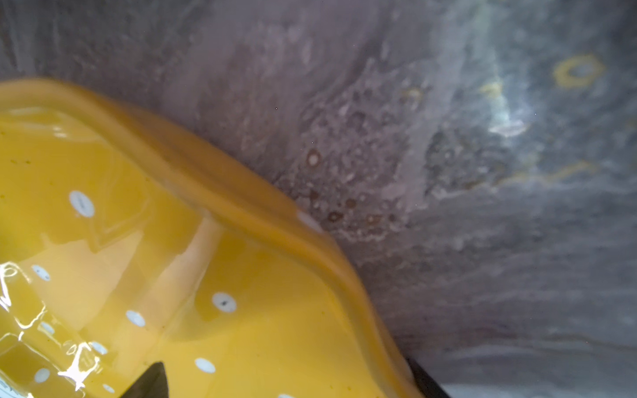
camera range to point [492, 180]:
0.065 m
point [278, 73] camera depth:
0.061 m
point [229, 153] distance to camera:
0.072 m
